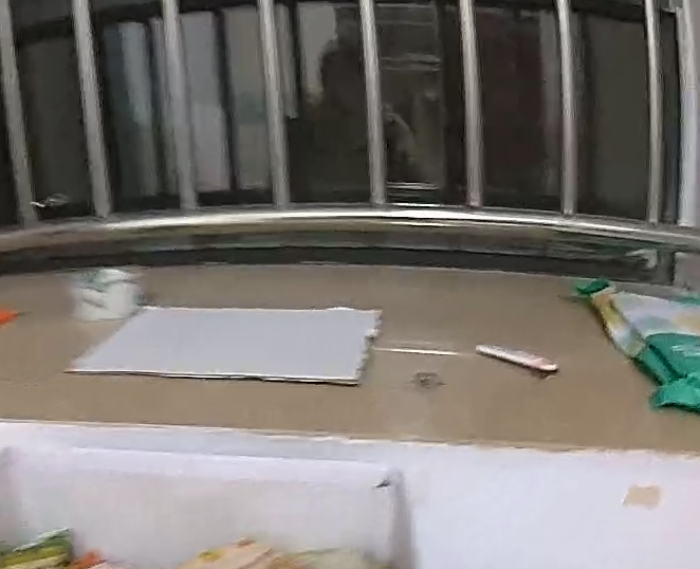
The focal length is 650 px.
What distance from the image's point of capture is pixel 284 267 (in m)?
0.95

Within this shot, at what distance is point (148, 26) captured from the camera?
0.83 metres

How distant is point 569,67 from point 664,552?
579 millimetres

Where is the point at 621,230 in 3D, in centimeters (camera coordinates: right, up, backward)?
(36.4, 8.9, -82.0)

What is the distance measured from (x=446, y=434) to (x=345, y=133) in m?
0.51

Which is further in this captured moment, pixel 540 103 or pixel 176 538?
pixel 540 103

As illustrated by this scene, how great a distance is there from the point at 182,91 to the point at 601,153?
1.886 ft

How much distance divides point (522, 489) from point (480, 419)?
0.06 meters

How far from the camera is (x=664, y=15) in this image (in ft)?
2.73

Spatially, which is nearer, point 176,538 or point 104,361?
point 176,538

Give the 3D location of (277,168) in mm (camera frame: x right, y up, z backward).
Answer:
(-88, 151, -837)

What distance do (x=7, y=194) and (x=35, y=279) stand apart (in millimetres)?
150

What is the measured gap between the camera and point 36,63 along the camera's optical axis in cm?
83.9

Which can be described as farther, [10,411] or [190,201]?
[190,201]

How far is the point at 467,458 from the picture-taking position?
0.44m

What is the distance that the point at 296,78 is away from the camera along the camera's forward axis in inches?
32.95

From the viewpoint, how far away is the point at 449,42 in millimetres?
814

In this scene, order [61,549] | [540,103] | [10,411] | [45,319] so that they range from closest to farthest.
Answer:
[61,549] < [10,411] < [45,319] < [540,103]

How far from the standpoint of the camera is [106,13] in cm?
82.3

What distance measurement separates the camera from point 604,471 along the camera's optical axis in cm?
43.6

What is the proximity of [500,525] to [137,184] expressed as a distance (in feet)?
2.20

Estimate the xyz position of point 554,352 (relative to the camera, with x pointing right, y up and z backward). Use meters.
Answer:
(0.202, -0.057, -0.619)

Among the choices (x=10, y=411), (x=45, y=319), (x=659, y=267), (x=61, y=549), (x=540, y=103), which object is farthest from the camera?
(x=659, y=267)
